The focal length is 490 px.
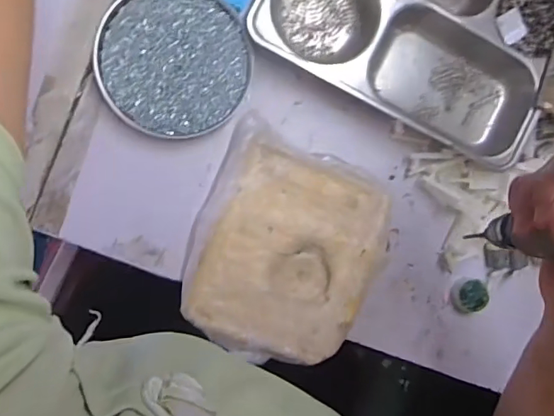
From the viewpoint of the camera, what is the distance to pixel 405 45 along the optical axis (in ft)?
1.566

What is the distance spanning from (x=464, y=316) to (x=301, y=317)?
0.572 feet

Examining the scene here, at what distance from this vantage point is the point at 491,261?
0.499 metres

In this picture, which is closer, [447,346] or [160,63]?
[160,63]

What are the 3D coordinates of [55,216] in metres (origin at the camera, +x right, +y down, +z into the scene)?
(-0.204, 0.008, 0.452)

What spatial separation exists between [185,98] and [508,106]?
314 mm

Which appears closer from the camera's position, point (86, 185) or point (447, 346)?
point (86, 185)

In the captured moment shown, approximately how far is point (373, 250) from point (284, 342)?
118 millimetres

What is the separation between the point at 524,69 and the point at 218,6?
0.295 m

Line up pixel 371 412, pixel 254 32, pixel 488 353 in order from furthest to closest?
pixel 371 412
pixel 488 353
pixel 254 32

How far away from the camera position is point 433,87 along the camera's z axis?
485 millimetres

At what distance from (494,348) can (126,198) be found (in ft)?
1.288

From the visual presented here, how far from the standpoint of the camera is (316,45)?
1.535 feet

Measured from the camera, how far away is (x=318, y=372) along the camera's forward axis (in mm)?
1212

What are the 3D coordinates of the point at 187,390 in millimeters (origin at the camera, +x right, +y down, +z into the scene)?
(-44, 89, 240)

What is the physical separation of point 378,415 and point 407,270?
868mm

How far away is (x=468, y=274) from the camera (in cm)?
50.1

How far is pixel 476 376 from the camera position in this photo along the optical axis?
498 mm

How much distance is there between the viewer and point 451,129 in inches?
19.36

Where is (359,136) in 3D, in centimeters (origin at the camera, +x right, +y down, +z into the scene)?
(8.1, -7.0, 48.3)

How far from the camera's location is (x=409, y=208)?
49.4cm

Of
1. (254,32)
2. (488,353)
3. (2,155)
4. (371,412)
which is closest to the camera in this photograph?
(2,155)

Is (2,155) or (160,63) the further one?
(160,63)
